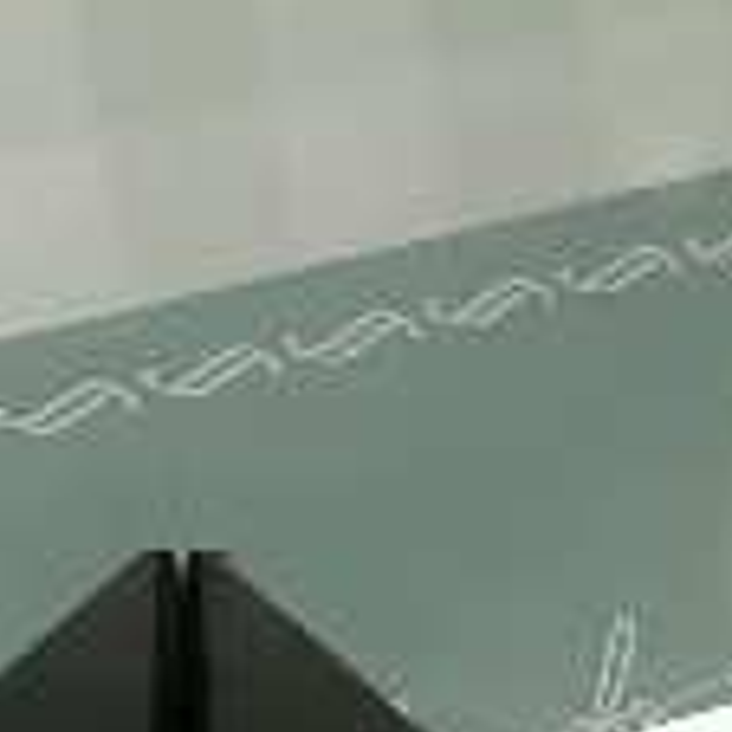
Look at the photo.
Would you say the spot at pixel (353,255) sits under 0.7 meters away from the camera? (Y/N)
Y

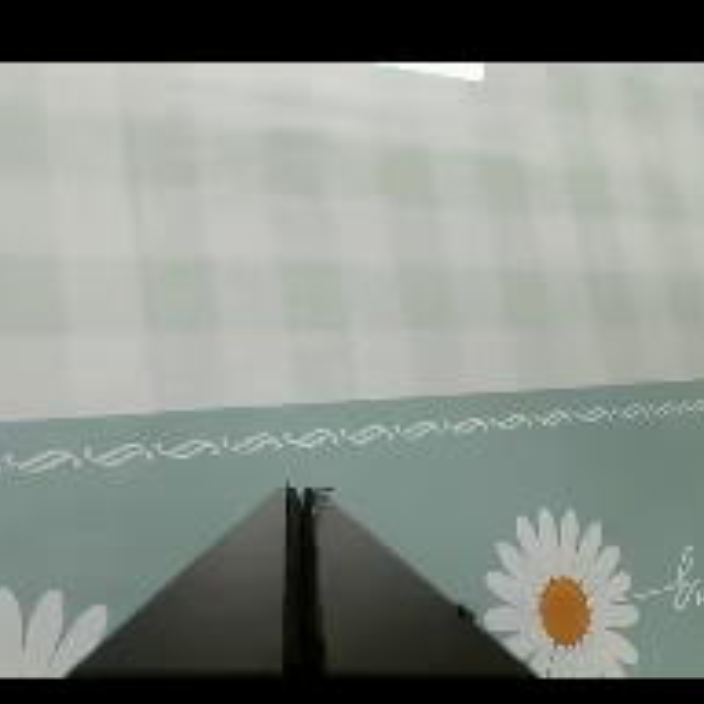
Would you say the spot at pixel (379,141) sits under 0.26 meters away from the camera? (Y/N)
N

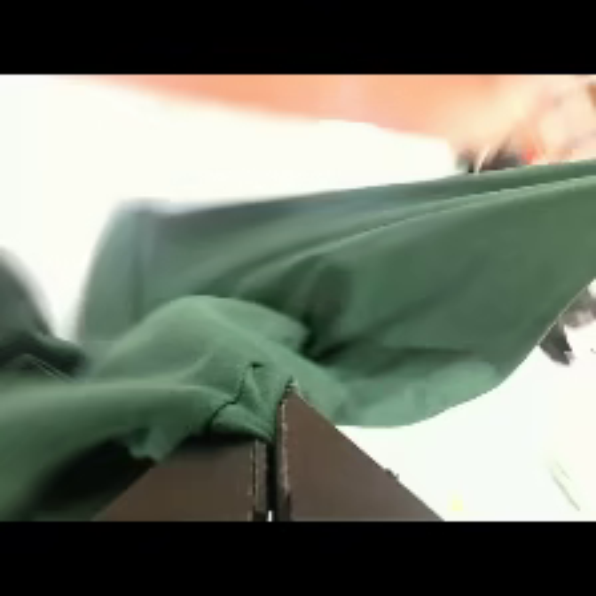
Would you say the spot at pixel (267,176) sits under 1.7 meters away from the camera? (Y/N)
Y

